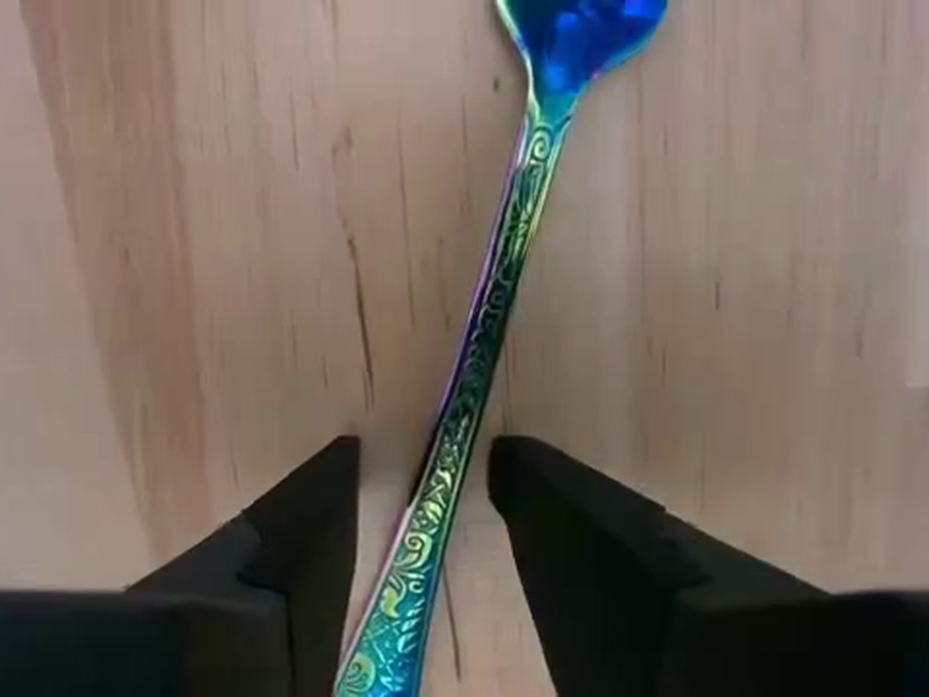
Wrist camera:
Query: After rotating the frame by 180°, which direction from the handle at (388, 645), right or left, would you look to find the teal fork at (577, 37)?
Result: left
Query: Which of the two gets the smaller horizontal pixel coordinate, the handle at (388, 645) or the teal fork at (577, 37)?
Result: the handle
Query: Suppose you tipped the photo onto its side so its top edge faced right. Which of the handle at (388, 645) or the teal fork at (577, 37) would sit nearer the left edge?
Result: the handle
